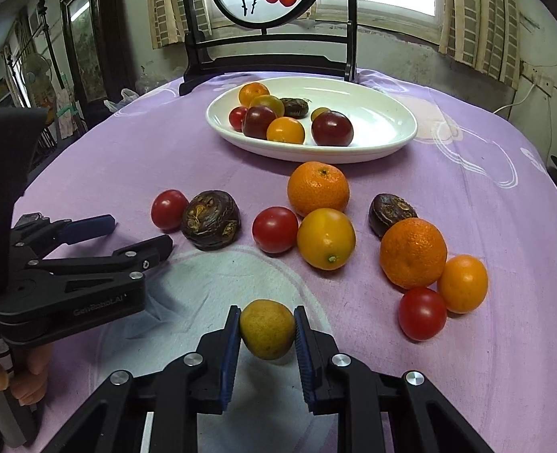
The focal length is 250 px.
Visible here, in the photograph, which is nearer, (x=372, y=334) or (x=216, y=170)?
(x=372, y=334)

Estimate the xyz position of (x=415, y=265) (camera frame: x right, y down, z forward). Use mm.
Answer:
(79, 21, 125)

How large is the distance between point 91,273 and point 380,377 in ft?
0.464

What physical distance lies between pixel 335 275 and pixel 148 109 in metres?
0.461

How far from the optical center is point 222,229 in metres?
0.161

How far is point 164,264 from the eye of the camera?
0.165 metres

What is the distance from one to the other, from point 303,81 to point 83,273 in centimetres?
39.3

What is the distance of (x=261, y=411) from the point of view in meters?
0.100

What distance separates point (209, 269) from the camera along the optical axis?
160 mm

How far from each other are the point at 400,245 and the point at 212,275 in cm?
11.9

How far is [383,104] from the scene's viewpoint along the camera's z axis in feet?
0.995

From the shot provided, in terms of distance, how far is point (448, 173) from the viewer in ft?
0.739

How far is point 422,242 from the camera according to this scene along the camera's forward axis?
12.3 cm

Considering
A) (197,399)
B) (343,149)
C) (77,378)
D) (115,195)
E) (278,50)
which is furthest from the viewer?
(278,50)

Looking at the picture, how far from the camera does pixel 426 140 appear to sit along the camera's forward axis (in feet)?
0.887

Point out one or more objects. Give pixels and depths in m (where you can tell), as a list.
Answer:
- purple cloth [106, 166]: 0.271 m
- red tomato [169, 209]: 0.174 m
- small orange tomato [463, 283]: 0.113 m
- dark brown water chestnut [210, 220]
- yellow-orange tomato [325, 238]: 0.135 m
- white oval dish [379, 110]: 0.305 m

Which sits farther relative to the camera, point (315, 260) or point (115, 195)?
point (115, 195)

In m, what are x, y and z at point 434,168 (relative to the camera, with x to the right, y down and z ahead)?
(0.173, -0.068, 0.231)
